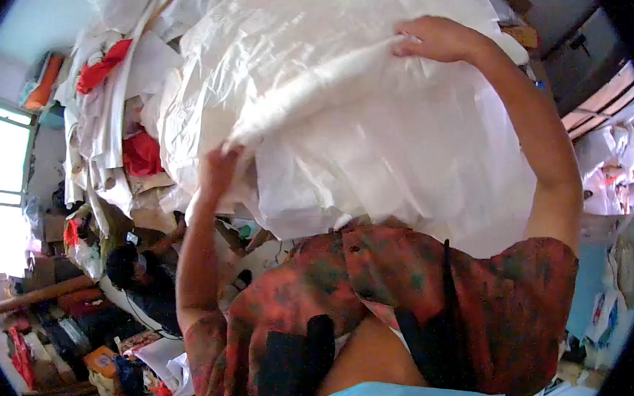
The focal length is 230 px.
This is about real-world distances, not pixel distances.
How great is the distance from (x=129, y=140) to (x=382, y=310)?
2.820 feet

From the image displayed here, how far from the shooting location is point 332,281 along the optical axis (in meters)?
0.259

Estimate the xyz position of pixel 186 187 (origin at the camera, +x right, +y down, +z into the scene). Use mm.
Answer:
(-344, -28, 538)

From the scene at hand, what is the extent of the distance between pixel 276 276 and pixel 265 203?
171 millimetres

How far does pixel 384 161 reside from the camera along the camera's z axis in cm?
37.8

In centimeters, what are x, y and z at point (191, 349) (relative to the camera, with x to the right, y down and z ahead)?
(-18.8, 23.3, 25.3)

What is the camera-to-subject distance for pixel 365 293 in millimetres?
227

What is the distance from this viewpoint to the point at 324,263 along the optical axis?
0.294 m

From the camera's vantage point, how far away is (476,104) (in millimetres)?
348

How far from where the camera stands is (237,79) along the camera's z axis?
0.344 metres

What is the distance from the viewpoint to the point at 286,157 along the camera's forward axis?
0.408 m

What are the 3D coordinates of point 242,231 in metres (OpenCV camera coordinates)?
(-0.390, 0.176, 1.155)

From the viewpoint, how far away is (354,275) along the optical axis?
10.12 inches

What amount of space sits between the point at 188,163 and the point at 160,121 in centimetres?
15.4

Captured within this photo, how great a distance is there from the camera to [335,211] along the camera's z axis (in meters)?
0.406
